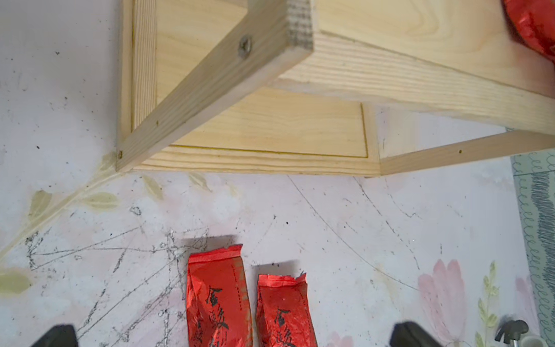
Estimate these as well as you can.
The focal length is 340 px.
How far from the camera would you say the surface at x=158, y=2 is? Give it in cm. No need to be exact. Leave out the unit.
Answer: 29
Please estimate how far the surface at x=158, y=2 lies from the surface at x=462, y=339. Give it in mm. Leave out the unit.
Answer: 549
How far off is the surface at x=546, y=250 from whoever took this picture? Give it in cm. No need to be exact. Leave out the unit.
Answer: 72
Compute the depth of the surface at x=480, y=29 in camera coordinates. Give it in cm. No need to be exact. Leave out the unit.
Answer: 20
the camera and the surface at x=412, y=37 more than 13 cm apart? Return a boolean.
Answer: true
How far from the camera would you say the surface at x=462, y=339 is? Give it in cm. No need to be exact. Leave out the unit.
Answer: 52
